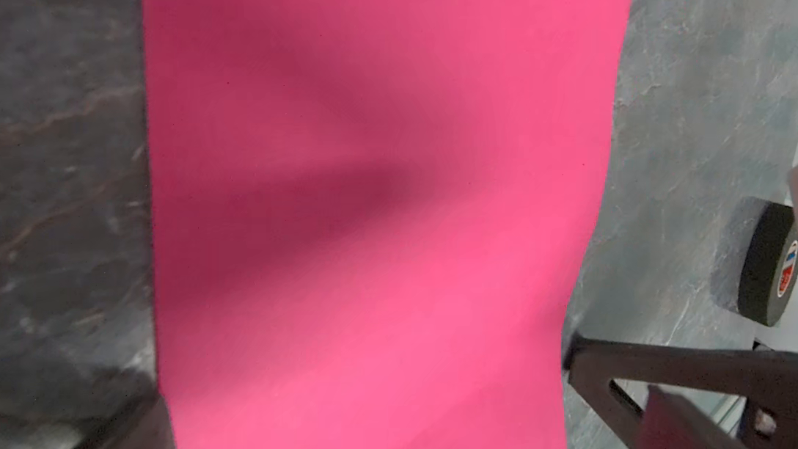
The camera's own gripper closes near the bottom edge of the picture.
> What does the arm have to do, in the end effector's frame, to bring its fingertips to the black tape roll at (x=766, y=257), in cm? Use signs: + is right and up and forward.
+26.7, -13.5, +22.1
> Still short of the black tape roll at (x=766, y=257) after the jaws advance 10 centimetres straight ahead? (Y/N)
Y
